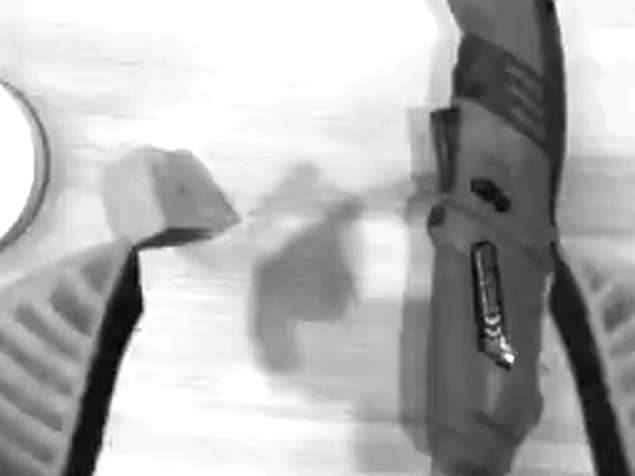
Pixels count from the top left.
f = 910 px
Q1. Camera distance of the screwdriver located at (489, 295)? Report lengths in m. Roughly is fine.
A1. Roughly 0.36 m from the viewpoint.

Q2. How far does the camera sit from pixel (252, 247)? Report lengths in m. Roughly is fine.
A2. 0.41 m, roughly.

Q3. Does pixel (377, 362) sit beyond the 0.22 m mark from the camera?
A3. yes

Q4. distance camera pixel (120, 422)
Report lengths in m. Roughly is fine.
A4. Roughly 0.41 m.

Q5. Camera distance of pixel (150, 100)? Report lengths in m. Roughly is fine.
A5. About 0.41 m from the camera.

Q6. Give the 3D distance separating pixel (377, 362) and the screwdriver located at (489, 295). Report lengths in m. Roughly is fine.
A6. That's roughly 0.07 m.

